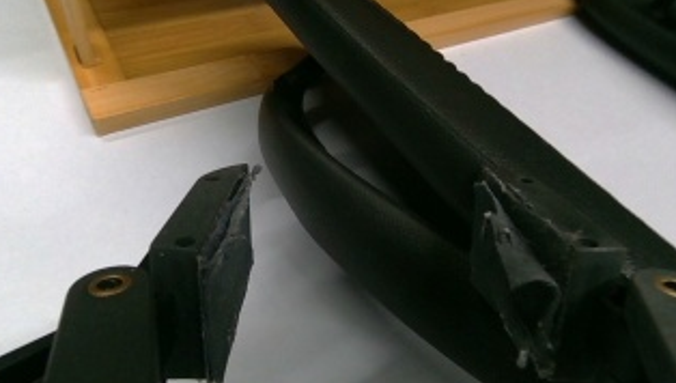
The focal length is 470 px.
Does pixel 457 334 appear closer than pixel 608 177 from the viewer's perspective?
Yes

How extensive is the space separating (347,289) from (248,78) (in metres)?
0.113

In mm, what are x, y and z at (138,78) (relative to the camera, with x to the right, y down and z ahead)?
(-90, -51, 207)

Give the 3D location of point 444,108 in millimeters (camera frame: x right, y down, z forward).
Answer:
(29, -22, 127)

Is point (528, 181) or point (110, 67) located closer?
point (528, 181)

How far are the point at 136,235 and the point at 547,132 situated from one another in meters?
0.207

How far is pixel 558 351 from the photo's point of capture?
0.075m

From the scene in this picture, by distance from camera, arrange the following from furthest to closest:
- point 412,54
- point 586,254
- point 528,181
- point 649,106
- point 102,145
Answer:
point 649,106, point 102,145, point 412,54, point 528,181, point 586,254

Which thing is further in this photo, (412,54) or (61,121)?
(61,121)

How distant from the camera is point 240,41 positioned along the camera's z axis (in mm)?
244

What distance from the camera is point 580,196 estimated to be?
0.103 meters

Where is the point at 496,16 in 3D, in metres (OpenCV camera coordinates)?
(0.101, -0.113, 0.298)

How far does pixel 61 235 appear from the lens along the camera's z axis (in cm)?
16.5

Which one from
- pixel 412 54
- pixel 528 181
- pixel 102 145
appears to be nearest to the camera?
pixel 528 181

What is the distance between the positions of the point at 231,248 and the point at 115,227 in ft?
0.356

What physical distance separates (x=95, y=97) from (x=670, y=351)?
208 mm

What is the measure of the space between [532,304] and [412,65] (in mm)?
96

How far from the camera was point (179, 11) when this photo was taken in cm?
25.2

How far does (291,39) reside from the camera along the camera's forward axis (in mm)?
253

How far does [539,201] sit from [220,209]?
0.057 metres

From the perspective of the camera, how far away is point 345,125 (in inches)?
8.83

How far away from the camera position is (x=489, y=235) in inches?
3.56

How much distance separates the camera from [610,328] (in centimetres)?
7.2
